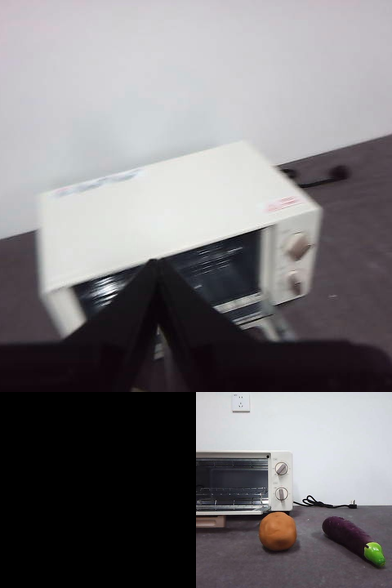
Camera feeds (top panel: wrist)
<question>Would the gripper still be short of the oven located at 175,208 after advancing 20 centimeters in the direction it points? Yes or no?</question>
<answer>yes</answer>
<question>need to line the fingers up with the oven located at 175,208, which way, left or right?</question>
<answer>right</answer>
